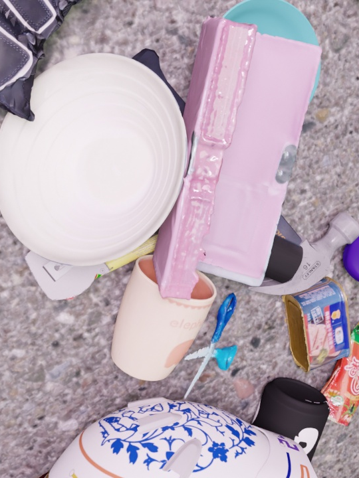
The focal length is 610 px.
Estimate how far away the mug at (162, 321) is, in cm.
61.0
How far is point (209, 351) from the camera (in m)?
0.632
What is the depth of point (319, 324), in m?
0.681
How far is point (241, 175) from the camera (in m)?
0.481
